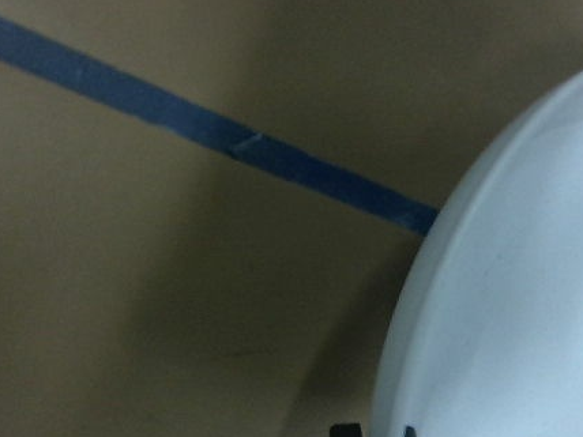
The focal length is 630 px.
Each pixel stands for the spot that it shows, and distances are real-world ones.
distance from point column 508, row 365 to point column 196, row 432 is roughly 11 cm
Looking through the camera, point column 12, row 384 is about 18 cm away.
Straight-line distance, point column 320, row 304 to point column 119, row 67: 9 cm.
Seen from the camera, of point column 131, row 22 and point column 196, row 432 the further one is point column 196, row 432.
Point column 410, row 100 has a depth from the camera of 20 cm.
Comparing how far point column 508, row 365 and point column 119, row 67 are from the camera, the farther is point column 508, row 365.
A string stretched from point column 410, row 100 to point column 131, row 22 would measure 9 cm.
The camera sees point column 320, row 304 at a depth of 21 cm.
